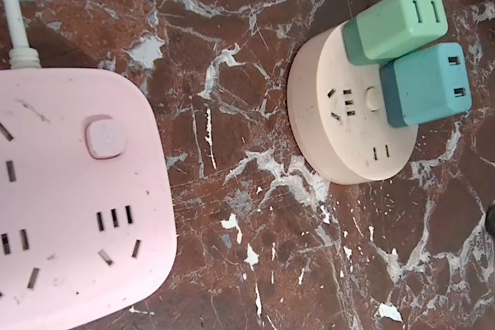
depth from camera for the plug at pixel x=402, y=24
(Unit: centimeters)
23.9 cm.
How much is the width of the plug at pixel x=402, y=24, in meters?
0.031 m.
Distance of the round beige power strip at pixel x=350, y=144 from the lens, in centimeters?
27.1 cm.
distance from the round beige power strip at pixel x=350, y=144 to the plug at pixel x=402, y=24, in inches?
2.8 in.
